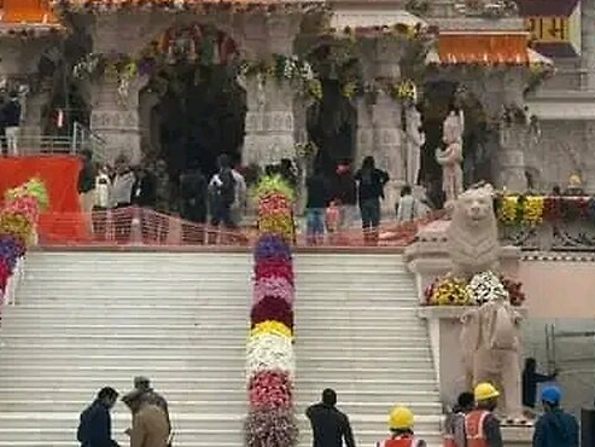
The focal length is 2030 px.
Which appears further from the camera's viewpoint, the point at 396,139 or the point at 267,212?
the point at 396,139

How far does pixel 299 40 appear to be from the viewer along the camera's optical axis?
38.3m

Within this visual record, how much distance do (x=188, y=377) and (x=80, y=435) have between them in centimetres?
533

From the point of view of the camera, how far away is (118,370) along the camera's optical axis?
2400cm

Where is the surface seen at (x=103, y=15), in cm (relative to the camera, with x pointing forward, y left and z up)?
(3663, 352, 377)

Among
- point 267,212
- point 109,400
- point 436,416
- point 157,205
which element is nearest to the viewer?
point 109,400

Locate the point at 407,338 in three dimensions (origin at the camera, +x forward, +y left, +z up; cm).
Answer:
(2506, -135, -142)

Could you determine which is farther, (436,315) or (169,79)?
(169,79)

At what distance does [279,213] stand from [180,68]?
10726 millimetres

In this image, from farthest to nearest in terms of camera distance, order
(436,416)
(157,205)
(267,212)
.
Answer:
(157,205) > (267,212) > (436,416)

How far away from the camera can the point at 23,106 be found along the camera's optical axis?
131 feet

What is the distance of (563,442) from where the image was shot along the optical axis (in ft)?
57.9

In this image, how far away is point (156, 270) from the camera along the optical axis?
2748 centimetres

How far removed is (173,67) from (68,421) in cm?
1619

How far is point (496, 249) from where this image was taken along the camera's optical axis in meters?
24.2

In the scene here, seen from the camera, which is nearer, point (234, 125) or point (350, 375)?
point (350, 375)

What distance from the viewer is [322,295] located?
26.5 m

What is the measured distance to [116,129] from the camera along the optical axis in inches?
1465

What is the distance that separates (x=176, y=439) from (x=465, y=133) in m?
22.2

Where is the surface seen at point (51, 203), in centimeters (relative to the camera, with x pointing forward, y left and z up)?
(3316, 403, 33)

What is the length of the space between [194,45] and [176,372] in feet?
46.2

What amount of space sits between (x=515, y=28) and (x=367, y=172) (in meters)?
9.58

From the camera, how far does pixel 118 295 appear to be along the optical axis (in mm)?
26383
